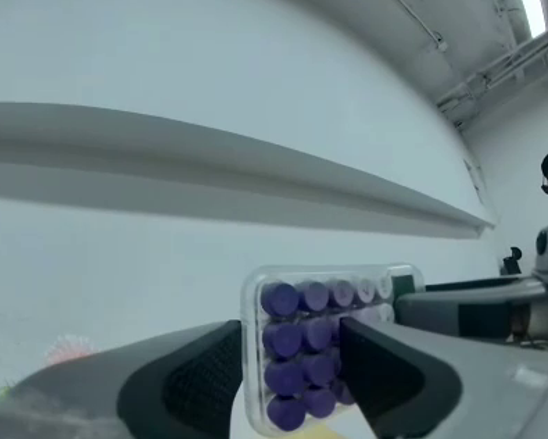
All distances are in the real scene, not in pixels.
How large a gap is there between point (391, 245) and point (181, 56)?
0.989 metres

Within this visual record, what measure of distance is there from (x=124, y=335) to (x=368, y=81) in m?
1.423

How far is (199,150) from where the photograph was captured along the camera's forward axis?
47.0 cm

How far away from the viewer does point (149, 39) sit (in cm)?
39.2

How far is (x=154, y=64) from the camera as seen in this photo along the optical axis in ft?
1.245

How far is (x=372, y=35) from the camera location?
1303mm

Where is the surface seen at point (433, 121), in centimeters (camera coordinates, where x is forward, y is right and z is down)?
(146.2, 141.8, -87.1)

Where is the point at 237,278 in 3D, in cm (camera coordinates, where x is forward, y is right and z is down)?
(49.7, -8.8, 14.3)

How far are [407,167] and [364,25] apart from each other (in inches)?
56.55

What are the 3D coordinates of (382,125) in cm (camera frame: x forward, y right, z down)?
(81.2, 48.0, -41.8)

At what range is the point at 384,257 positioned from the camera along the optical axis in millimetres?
769

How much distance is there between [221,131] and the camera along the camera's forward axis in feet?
1.359

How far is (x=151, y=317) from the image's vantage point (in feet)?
1.264

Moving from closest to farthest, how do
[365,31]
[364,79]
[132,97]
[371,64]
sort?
[132,97] < [364,79] < [371,64] < [365,31]

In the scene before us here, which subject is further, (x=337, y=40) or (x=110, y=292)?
(x=337, y=40)

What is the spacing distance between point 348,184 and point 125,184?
2.164ft

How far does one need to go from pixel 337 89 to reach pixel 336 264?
0.671 meters

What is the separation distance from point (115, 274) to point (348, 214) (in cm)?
71.8

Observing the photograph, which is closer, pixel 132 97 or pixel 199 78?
pixel 132 97

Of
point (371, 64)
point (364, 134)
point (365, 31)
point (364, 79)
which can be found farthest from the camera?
point (365, 31)

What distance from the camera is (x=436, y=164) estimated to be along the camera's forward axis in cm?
105.1

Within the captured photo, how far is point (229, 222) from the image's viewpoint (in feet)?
1.732

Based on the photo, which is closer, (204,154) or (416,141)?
(204,154)
